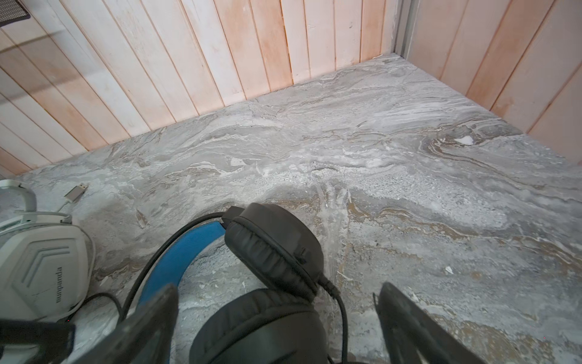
Which is closer to the camera if you compare the point at (485, 232) and the point at (395, 23)?
the point at (485, 232)
distance from camera to the black headphones seen at (270, 249) (cm)? Round it.
16 cm
